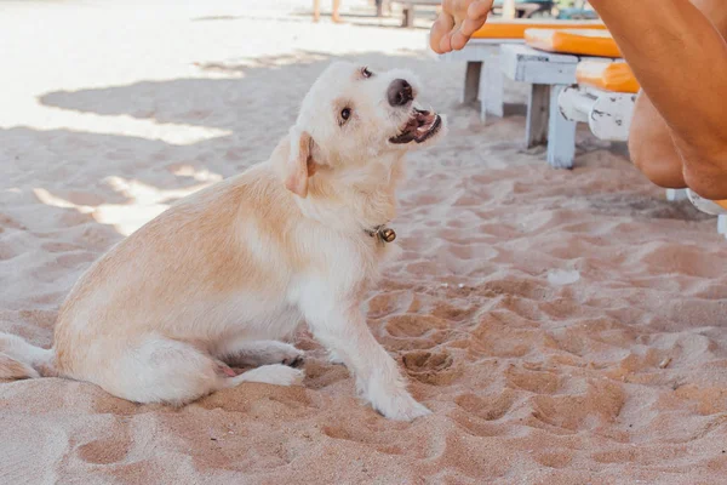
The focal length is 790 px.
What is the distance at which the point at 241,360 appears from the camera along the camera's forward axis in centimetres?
338

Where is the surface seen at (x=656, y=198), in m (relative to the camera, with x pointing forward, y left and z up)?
(5.46, -2.01, 0.30)

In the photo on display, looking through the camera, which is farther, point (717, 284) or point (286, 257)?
point (717, 284)

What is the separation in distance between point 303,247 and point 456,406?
0.81m

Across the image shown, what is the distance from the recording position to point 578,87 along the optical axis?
17.9ft

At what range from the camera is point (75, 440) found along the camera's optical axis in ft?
8.14

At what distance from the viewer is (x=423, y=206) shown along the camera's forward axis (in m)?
5.46

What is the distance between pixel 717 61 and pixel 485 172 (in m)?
3.89

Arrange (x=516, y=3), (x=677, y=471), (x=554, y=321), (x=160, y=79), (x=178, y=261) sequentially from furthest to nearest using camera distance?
(x=516, y=3)
(x=160, y=79)
(x=554, y=321)
(x=178, y=261)
(x=677, y=471)

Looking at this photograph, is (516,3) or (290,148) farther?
(516,3)

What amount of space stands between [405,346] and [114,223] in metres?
2.33

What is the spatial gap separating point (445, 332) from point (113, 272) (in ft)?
4.74

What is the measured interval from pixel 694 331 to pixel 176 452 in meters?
2.30

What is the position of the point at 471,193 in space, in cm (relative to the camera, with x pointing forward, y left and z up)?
(567, -78, 35)

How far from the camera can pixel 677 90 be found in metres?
2.32

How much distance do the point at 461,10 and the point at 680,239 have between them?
2.68 meters

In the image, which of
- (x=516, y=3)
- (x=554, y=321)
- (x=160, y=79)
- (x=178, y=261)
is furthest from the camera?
(x=516, y=3)

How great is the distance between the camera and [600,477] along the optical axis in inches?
89.1

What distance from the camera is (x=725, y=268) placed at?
13.8ft

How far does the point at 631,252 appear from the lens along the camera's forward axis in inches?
177

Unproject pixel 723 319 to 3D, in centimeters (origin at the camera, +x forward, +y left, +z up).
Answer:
(362, -165, -35)

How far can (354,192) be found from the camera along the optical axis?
300cm
